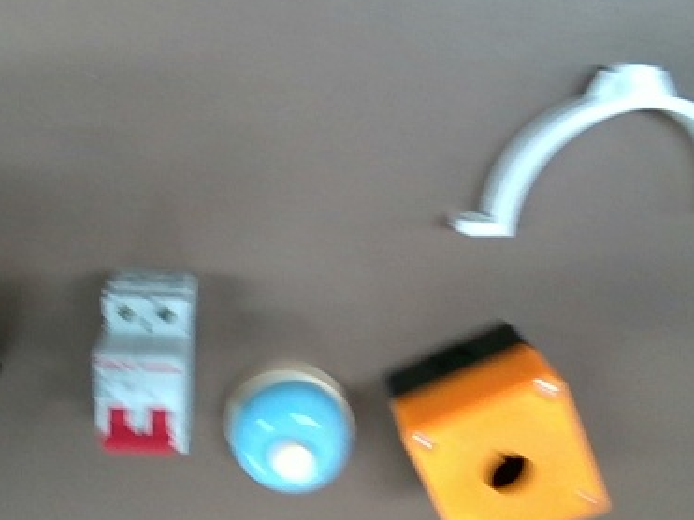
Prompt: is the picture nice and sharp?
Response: no, it's a bit blurry all over.

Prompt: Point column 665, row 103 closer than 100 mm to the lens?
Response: no

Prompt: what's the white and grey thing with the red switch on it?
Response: a circuit breaker

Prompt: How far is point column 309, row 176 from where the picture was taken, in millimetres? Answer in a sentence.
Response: It's about 344 mm away.

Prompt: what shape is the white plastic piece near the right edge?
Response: it's a curved arc, like part of a ring.

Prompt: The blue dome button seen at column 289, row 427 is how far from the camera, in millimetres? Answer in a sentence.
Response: The depth is 340 mm.

